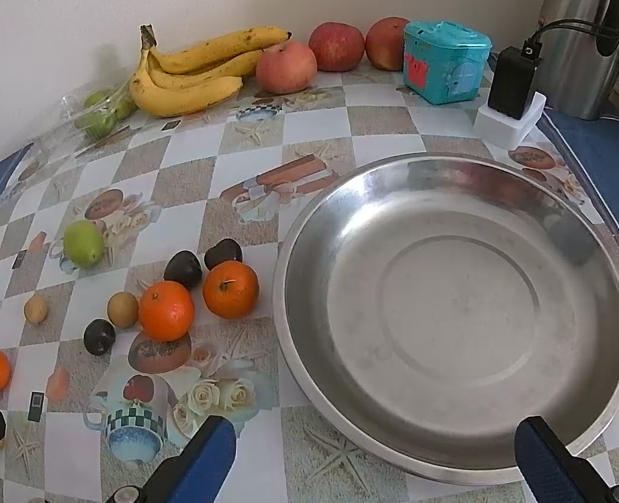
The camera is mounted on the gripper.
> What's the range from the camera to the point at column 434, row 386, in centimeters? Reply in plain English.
Along the camera's viewing axis, the point at column 434, row 386 is 18.9 centimeters out.
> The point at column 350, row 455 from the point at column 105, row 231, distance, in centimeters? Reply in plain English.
The 3D distance between the point at column 350, row 455 and the point at column 105, row 231 comes to 30.0 centimeters.
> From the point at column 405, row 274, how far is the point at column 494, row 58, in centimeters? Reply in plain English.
The segment joining the point at column 405, row 274 and the point at column 494, row 58 has a length of 44.7 centimeters.
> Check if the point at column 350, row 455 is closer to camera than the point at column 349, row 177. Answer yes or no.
yes
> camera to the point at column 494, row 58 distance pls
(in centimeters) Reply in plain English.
From the lens, the point at column 494, row 58 is about 45.7 centimeters away.
